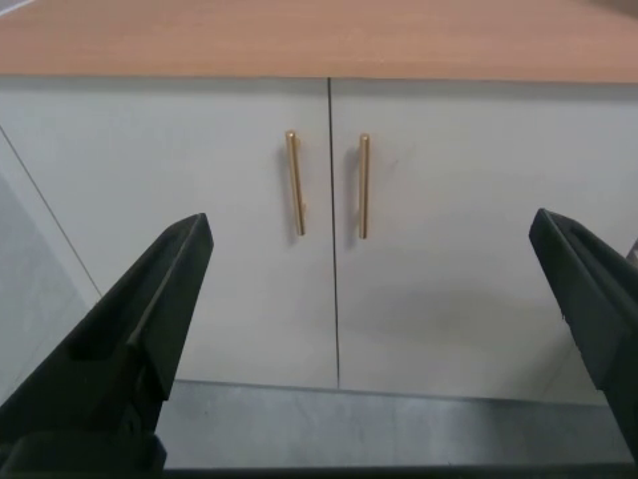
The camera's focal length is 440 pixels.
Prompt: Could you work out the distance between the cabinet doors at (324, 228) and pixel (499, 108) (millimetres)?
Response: Around 259 millimetres.

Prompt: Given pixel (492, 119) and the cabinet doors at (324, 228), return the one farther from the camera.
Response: The cabinet doors at (324, 228) is farther.

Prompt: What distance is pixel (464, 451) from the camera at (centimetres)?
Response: Around 90.8 centimetres.

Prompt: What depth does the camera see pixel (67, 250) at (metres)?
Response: 0.666 metres.

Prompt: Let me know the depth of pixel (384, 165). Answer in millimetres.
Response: I'd estimate 505 millimetres.

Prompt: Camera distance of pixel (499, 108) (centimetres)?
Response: Around 44.1 centimetres.

